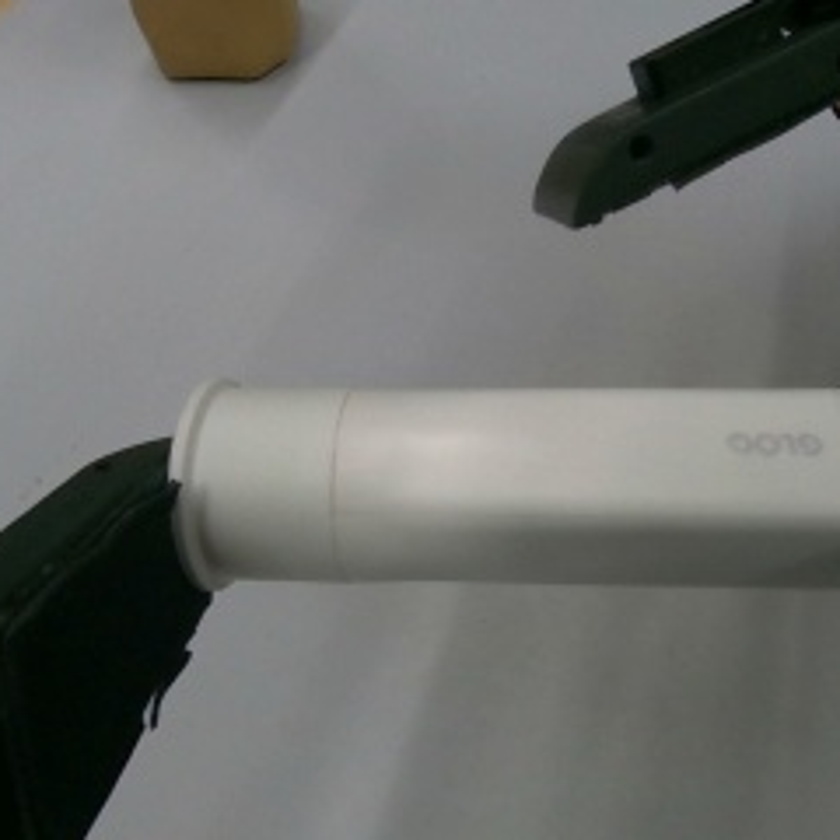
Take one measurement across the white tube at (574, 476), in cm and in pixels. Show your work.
Real size ≈ 2.0 cm
Endpoints: (574, 390), (574, 582)
Apparent size = 582 − 390 = 192 px
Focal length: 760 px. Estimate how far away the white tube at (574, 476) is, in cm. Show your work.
Depth = focal length × real size / apparent size = 760 × 2.0 / 192 = 7.9 cm
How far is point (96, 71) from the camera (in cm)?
34.1
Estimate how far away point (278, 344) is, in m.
0.264
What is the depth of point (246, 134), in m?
0.321
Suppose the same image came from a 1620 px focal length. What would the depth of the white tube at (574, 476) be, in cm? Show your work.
Depth = focal length × real size / apparent size = 1620 × 2.0 / 192 = 16.9 cm
